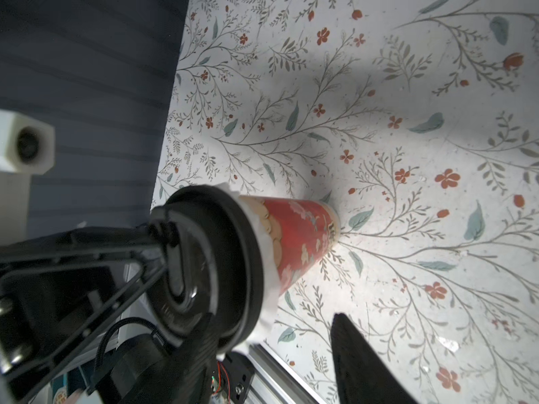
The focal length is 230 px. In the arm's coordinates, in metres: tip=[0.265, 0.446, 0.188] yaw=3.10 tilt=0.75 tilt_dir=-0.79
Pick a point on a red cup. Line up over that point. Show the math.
Red cup: at (301, 223)
Going straight down, the gripper lands at: (371, 253)
Offset right in the image ~ -0.028 m
Offset up in the image ~ 0.034 m
Image right, in the arm's axes = (cos(yaw), sin(yaw)) = (cos(3.10), sin(3.10)) = (-0.999, 0.042)
Image up, in the arm's axes = (-sin(yaw), cos(yaw)) = (-0.042, -0.999)
Move = offset right * image right + offset up * image up = -0.028 * (-0.999, 0.042) + 0.034 * (-0.042, -0.999) = (0.027, -0.035) m
Target = tip + move = (0.265, 0.446) + (0.027, -0.035) = (0.292, 0.411) m
Length of the move = sqrt(0.027**2 + (-0.035)**2) = 0.044 m
Lined up already (within 0.02 m)? 0.044 >= 0.02, so no
